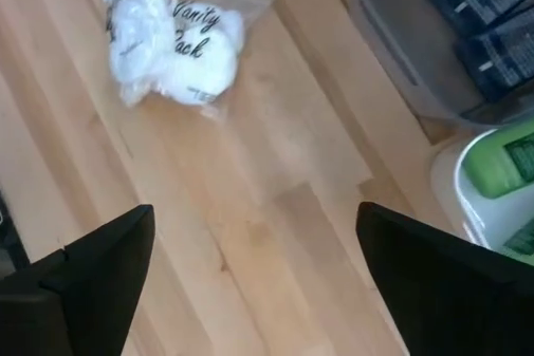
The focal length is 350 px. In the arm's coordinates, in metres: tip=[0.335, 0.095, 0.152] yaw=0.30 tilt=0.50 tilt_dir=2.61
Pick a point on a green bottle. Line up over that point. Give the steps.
Green bottle: at (518, 155)
Where the gripper would land: (318, 189)
Gap right in the picture ≈ 0.116 m
Gap up in the picture ≈ 0.025 m
Picture right, in the arm's axes = (cos(yaw), sin(yaw)) = (cos(0.30), sin(0.30)) = (0.955, 0.296)
Picture up, in the arm's axes = (-sin(yaw), cos(yaw)) = (-0.296, 0.955)
Move = gap right · picture right + gap up · picture up = 0.116 · (0.955, 0.296) + 0.025 · (-0.296, 0.955) = (0.103, 0.058) m
Target = tip + move = (0.335, 0.095) + (0.103, 0.058) = (0.438, 0.153) m
Distance to move = √(0.103² + 0.058²) = 0.118 m
Already lined up (within 0.02 m)? 0.118 ≥ 0.02, so no
